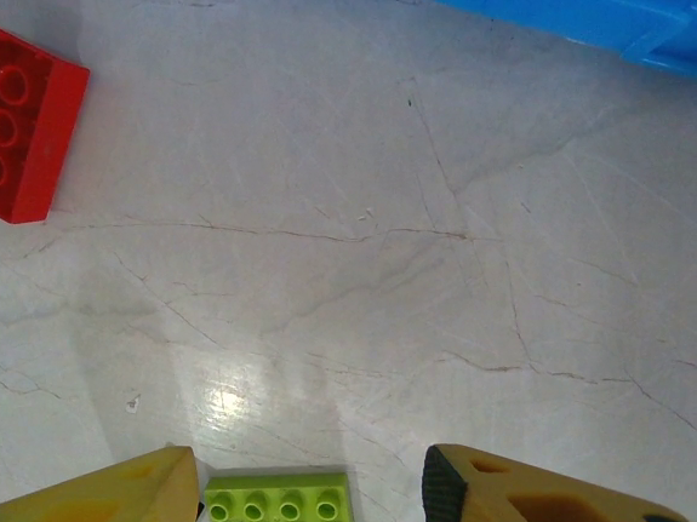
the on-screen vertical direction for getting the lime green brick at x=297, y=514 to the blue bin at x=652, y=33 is up
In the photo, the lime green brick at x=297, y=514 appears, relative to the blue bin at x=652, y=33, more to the left.
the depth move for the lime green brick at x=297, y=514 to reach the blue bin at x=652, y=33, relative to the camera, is closer
